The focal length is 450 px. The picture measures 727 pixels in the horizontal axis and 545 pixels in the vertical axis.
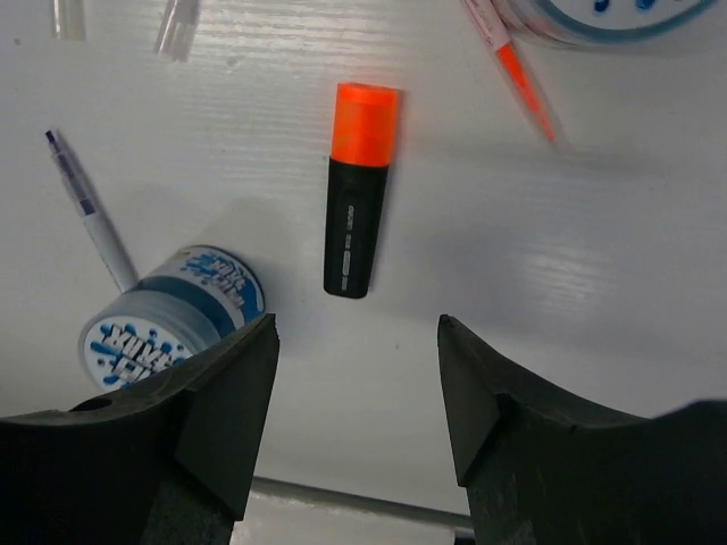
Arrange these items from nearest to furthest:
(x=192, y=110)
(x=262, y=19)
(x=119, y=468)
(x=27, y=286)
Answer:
(x=119, y=468)
(x=262, y=19)
(x=192, y=110)
(x=27, y=286)

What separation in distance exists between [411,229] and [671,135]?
121mm

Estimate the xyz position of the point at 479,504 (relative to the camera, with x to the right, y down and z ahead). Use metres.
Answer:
(0.022, 0.048, 0.091)

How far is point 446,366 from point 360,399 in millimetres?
162

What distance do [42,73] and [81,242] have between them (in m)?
0.091

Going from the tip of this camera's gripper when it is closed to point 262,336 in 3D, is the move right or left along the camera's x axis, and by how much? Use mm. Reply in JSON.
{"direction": "left", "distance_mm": 27}

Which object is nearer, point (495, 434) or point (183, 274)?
point (495, 434)

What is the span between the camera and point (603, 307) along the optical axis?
22.9 cm

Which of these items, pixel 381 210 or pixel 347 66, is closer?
pixel 347 66

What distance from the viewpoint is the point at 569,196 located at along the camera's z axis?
207 millimetres

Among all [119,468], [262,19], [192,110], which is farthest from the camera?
[192,110]

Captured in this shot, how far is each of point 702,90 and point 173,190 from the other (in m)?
0.249

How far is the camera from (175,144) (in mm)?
223

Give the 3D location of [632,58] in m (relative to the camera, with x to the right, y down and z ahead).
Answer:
(0.105, -0.086, 0.179)

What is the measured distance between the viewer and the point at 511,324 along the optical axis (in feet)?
0.790

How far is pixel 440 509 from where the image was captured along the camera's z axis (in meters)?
0.317

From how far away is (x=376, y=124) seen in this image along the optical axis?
7.56 inches

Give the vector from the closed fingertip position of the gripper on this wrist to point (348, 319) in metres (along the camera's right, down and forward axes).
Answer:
(-0.009, 0.010, 0.106)

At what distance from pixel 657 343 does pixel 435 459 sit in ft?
0.498

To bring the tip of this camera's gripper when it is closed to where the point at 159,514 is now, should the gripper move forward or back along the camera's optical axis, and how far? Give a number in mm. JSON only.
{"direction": "back", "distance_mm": 78}

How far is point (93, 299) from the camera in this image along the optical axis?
10.83 inches

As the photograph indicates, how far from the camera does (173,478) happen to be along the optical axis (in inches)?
2.93

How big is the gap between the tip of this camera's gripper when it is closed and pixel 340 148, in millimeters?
88

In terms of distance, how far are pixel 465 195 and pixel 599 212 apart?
0.063 m

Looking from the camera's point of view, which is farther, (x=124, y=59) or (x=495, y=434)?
(x=124, y=59)

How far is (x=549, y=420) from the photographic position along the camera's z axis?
2.48 inches

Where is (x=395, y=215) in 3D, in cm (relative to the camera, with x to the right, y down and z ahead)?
(1.1, -2.7, 22.3)
